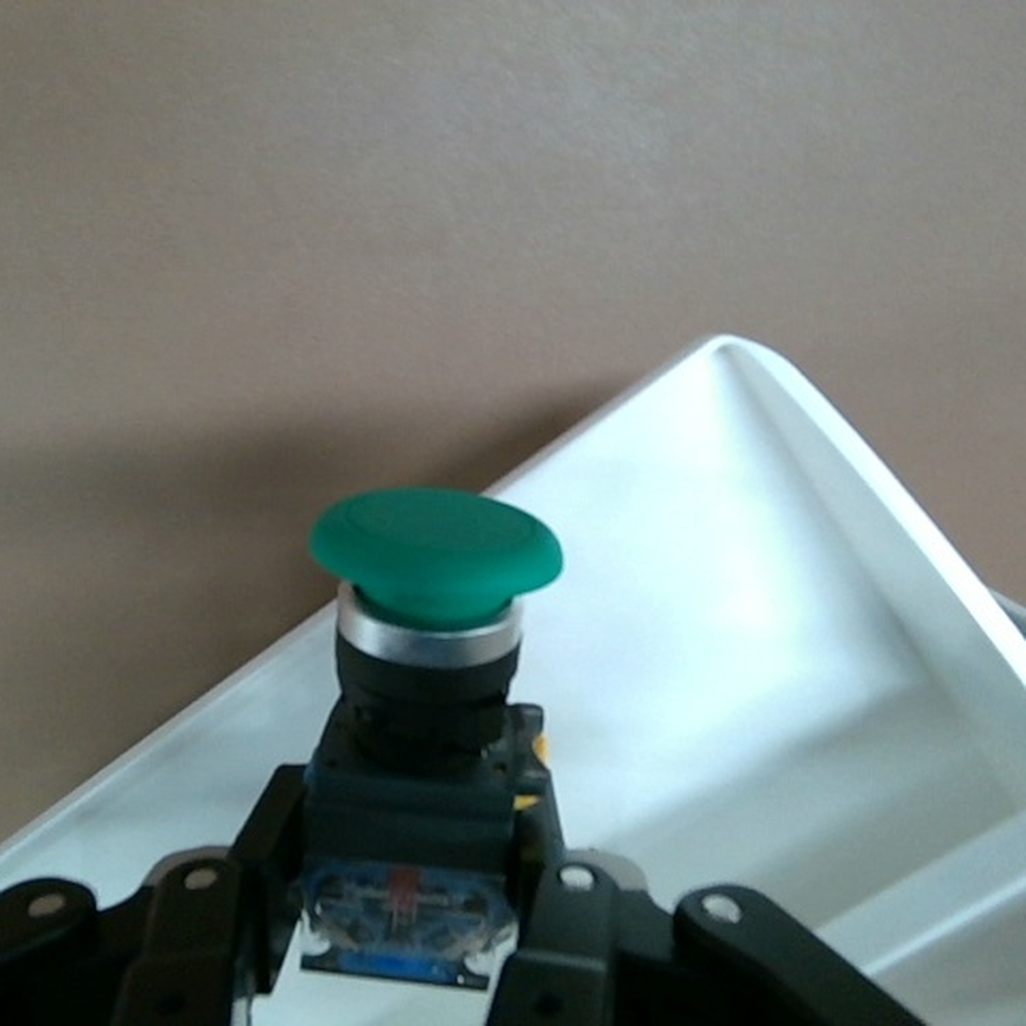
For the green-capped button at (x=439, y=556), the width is 3.7 centimeters.
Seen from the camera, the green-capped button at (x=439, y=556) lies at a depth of 11.9 centimeters.
